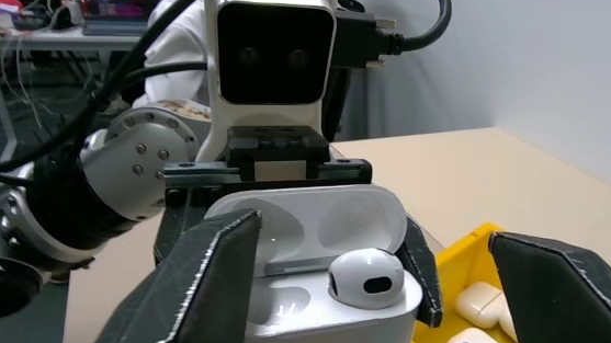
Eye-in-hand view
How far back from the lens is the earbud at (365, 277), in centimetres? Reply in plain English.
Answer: From where the picture was taken, the earbud at (365, 277) is about 11.0 cm away.
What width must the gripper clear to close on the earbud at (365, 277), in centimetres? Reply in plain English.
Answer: A grasp on the earbud at (365, 277) requires a jaw opening of about 1.9 cm.
